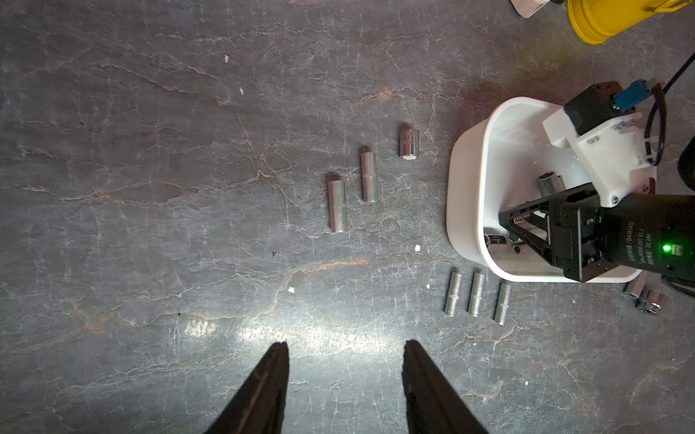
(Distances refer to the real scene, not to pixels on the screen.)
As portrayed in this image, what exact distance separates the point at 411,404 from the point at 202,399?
0.223 metres

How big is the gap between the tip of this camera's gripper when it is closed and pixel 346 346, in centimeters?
17.7

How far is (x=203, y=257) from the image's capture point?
219 millimetres

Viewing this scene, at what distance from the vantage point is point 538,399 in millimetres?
324

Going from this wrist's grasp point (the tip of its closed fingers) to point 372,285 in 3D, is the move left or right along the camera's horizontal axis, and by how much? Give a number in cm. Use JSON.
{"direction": "right", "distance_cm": 2.9}

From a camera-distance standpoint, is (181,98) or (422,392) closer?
(422,392)

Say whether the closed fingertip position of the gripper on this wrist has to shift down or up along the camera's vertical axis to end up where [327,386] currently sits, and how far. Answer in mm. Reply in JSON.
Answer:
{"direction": "down", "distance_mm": 114}

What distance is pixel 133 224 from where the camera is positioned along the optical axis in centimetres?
20.5

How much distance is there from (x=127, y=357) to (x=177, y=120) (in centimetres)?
19.3

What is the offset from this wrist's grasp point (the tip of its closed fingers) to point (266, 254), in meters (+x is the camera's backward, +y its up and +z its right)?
(-0.138, 0.015, -0.075)

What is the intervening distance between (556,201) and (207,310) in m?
0.332

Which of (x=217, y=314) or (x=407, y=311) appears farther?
(x=407, y=311)

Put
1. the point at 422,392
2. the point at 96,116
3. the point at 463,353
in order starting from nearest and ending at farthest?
the point at 422,392 → the point at 96,116 → the point at 463,353

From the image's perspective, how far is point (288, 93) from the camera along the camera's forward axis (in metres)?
0.237

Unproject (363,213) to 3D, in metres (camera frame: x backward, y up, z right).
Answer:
(-0.259, 0.001, 0.020)

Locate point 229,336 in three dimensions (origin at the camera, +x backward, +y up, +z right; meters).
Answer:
(-0.225, -0.105, -0.106)

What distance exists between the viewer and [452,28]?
28.5 cm

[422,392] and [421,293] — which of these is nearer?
[422,392]

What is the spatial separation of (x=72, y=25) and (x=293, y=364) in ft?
1.079

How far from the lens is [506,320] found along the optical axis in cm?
30.9

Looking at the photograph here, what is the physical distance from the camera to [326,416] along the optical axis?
0.249 metres

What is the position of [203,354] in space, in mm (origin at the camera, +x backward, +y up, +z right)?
(-220, -118, -127)

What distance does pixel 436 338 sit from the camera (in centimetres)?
28.3

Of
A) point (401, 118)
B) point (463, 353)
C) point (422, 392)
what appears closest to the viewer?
point (422, 392)

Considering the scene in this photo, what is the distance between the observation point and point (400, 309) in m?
0.270

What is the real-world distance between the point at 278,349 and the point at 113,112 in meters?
0.238
